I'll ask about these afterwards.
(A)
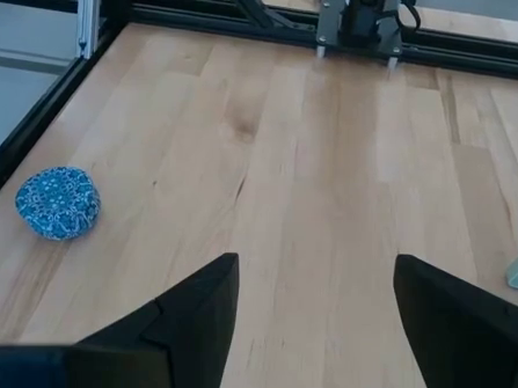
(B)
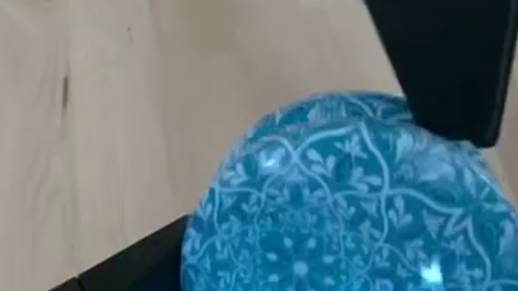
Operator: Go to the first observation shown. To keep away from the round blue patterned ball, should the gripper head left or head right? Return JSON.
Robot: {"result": "right"}
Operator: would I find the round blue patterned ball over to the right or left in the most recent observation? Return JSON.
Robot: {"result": "right"}
